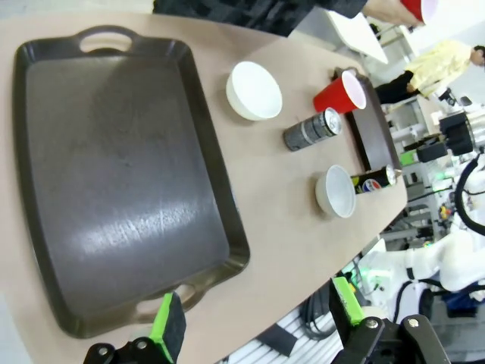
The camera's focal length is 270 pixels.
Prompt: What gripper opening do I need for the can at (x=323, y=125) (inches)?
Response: 1.9

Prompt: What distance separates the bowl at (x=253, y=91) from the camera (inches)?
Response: 19.5

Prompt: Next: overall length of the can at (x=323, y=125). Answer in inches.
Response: 4.8

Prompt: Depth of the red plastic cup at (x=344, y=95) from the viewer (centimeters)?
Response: 58.4

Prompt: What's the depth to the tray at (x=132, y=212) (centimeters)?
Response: 35.1

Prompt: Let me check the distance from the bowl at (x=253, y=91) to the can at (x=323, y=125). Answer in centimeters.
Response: 14.7

